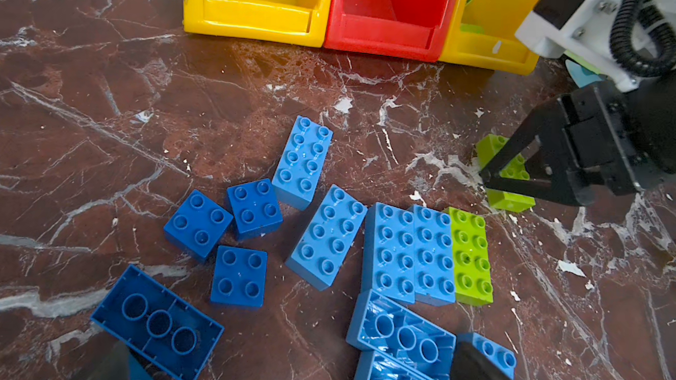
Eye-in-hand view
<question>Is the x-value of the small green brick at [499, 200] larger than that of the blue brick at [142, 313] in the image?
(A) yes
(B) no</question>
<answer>(A) yes</answer>
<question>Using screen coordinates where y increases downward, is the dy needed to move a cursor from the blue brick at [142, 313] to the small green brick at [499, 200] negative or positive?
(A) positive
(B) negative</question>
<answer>(B) negative</answer>
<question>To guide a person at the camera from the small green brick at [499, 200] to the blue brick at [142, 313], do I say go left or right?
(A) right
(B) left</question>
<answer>(B) left</answer>
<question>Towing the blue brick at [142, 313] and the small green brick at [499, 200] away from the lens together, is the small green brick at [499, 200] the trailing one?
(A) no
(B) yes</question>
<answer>(A) no</answer>
